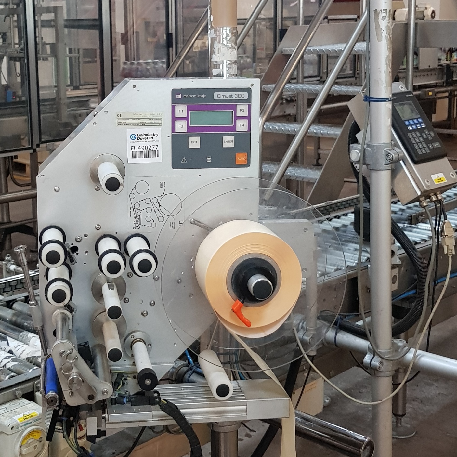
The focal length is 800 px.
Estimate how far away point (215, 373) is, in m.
1.35
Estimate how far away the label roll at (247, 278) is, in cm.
134.1
